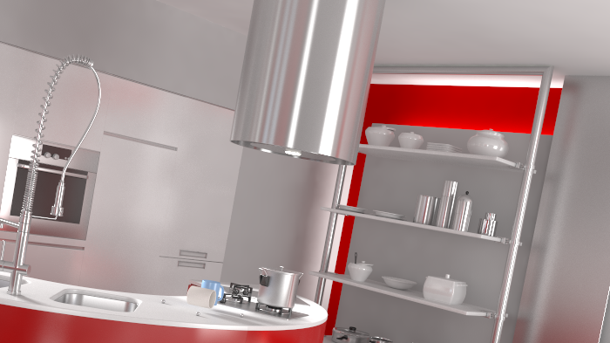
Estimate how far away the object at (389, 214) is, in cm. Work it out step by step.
Edge pixels: (373, 212), (404, 217)
Real span ≈ 23.2 cm
Span in the image = √((404 − 373)² + (217 − 212)²) = 31 px
Focal length ≈ 770 px
Depth = focal length × real span / span in the image = 770 × 23.2 / 31 = 576.3 cm
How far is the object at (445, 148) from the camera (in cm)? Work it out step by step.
Edge pixels: (426, 146), (459, 149)
Real span ≈ 23.8 cm
Span in the image = √((459 − 426)² + (149 − 146)²) = 33 px
Depth = focal length × real span / span in the image = 770 × 23.8 / 33 = 555.3 cm
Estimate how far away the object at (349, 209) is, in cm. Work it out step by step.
Edge pixels: (336, 206), (367, 211)
Real span ≈ 23.9 cm
Span in the image = √((367 − 336)² + (211 − 206)²) = 31 px
Depth = focal length × real span / span in the image = 770 × 23.9 / 31 = 593.6 cm
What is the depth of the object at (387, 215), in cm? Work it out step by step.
Edge pixels: (373, 213), (404, 217)
Real span ≈ 23.2 cm
Span in the image = √((404 − 373)² + (217 − 213)²) = 31 px
Depth = focal length × real span / span in the image = 770 × 23.2 / 31 = 576.3 cm
